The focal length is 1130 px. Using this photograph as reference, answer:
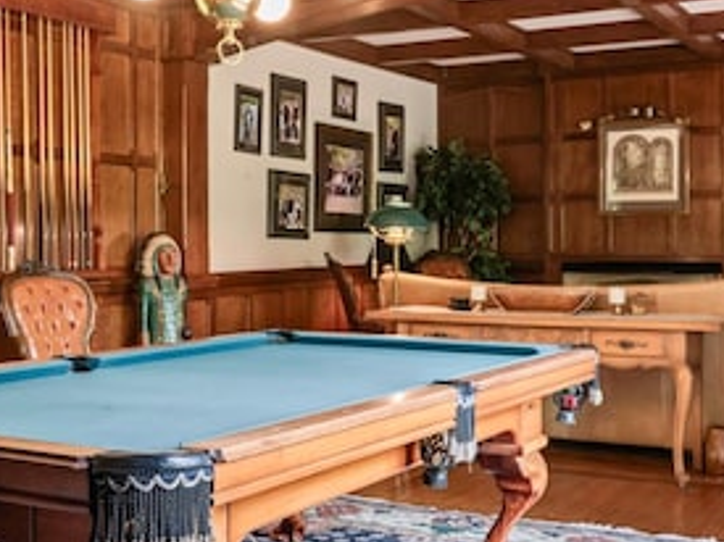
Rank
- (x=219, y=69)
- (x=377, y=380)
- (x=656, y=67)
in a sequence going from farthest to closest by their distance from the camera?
(x=656, y=67), (x=219, y=69), (x=377, y=380)

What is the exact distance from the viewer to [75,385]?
321 centimetres

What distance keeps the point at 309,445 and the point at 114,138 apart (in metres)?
4.69

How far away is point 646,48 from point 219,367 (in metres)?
7.40

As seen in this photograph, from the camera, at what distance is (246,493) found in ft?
7.30

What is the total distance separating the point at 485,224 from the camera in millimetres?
10895

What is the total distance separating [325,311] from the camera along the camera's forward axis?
9.57 meters

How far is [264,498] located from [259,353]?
1.65 meters

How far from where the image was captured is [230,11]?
359 cm

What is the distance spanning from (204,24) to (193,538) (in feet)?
18.0

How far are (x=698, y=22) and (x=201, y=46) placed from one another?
3976 mm

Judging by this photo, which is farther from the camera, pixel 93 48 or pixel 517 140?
pixel 517 140

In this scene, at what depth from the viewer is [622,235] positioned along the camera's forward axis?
10.7 m

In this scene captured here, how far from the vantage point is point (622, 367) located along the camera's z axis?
5.97m

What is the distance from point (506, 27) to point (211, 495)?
731 cm

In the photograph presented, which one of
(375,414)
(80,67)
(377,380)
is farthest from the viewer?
(80,67)

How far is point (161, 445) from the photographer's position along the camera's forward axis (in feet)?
7.35

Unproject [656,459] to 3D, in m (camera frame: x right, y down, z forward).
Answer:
(1.64, 1.06, 6.43)

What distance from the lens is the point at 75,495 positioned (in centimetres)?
204

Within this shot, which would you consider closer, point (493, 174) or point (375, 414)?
point (375, 414)

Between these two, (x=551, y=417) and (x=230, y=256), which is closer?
(x=551, y=417)

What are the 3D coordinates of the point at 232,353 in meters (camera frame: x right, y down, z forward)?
(-0.47, 0.30, 4.10)

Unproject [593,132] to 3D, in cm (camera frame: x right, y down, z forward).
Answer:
(214, -128, 1076)
